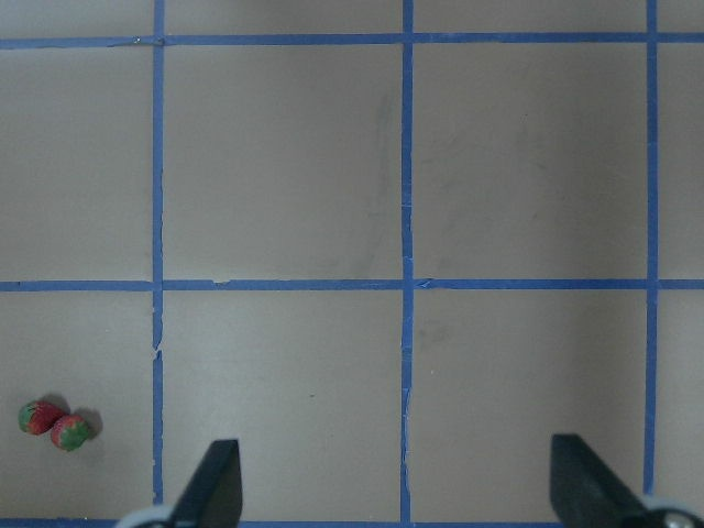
The segment joining the surface at (625, 384) and the surface at (183, 293) has a length of 0.436 m.
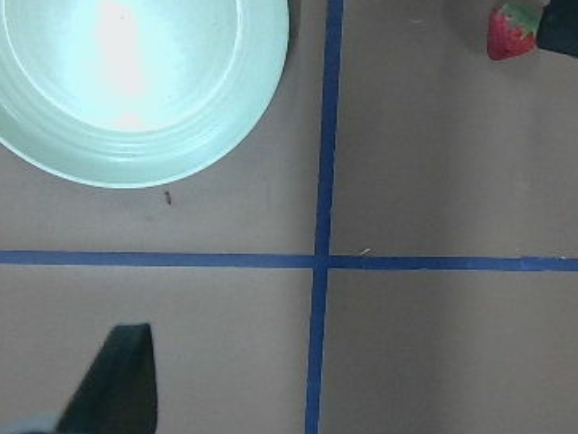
The segment joining the surface at (23, 59) and the surface at (238, 267) has a length of 0.187 m.
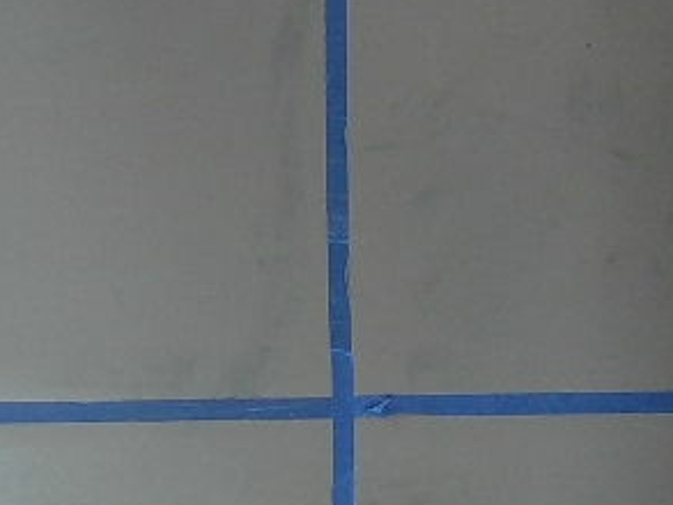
The segment joining the surface at (437, 354) and the surface at (329, 24) has a length of 0.158 m.
